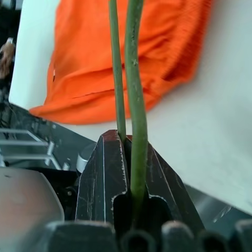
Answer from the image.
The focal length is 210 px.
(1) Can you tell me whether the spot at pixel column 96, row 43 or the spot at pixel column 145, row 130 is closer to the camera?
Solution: That's the spot at pixel column 145, row 130.
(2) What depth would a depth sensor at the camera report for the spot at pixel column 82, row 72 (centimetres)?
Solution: 30.2 centimetres, roughly.
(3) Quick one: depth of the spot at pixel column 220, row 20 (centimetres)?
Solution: Around 18.9 centimetres.
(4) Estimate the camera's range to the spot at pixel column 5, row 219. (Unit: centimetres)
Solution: It's 24.3 centimetres away.
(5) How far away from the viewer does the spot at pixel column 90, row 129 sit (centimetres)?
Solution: 31.2 centimetres or so.
